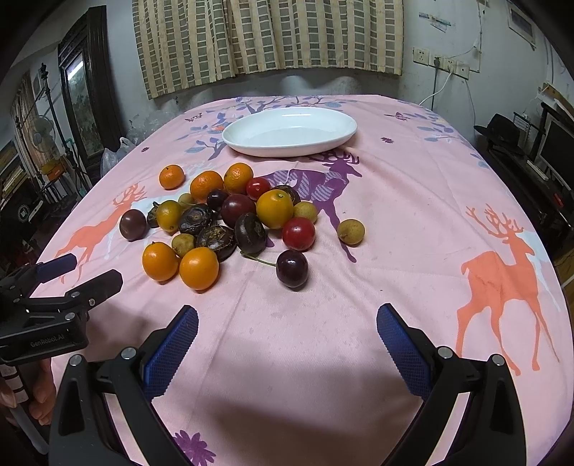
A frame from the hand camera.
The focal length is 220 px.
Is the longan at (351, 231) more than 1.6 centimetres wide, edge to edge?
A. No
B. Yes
B
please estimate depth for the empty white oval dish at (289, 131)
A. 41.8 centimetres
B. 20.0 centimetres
A
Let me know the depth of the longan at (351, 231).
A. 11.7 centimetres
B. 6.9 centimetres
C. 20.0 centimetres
C
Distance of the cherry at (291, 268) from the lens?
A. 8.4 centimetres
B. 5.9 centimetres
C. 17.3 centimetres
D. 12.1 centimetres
C
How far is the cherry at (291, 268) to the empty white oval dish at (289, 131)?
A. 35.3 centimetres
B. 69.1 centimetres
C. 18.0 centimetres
A
